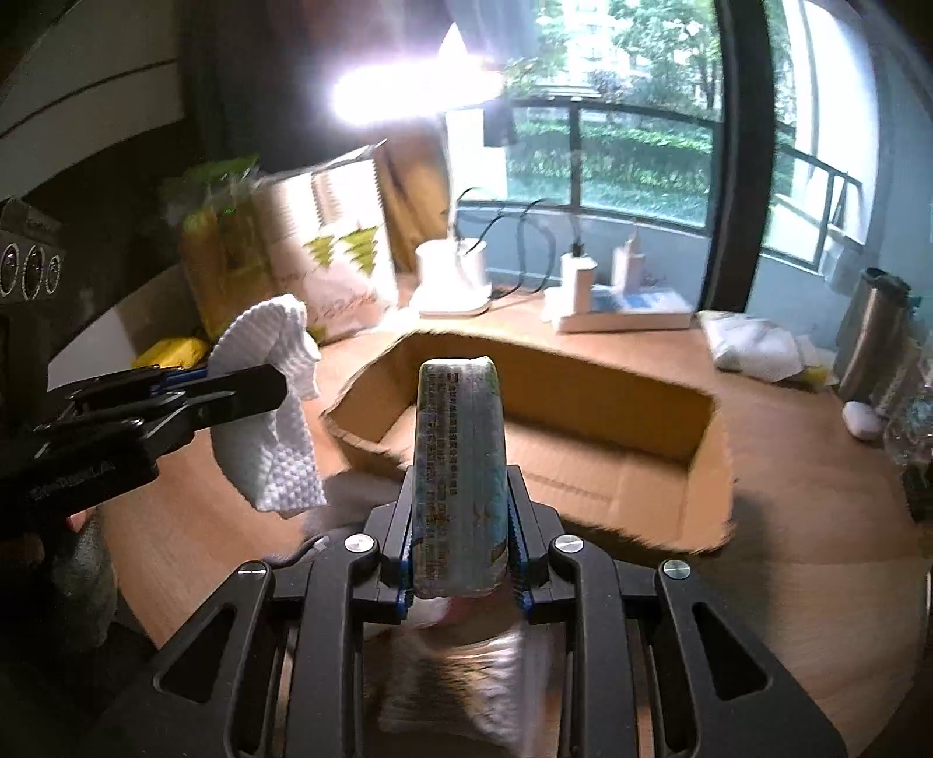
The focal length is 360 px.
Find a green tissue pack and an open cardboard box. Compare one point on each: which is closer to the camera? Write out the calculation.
Green tissue pack: pixel (458, 467), depth ≈ 8.8 cm
Open cardboard box: pixel (659, 420), depth ≈ 24.5 cm
Depths: 8.8 < 24.5
Answer: green tissue pack
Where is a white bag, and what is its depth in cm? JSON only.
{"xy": [753, 350], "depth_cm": 30.9}
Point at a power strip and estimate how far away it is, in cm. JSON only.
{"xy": [618, 315], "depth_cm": 39.7}
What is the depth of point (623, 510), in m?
0.226
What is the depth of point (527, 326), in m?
0.433
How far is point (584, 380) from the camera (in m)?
0.265
